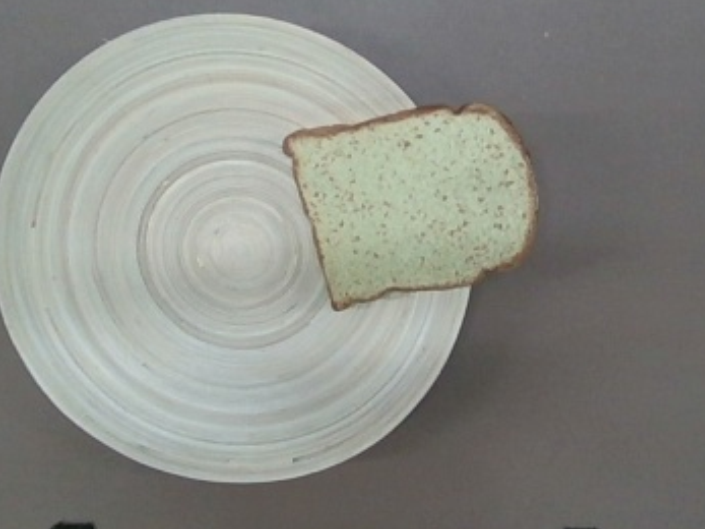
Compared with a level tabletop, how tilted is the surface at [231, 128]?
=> about 14 deg
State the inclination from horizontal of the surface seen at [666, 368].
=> about 0 deg
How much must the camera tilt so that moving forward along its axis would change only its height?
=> about 12 deg
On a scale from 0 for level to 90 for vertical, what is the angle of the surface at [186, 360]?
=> about 11 deg
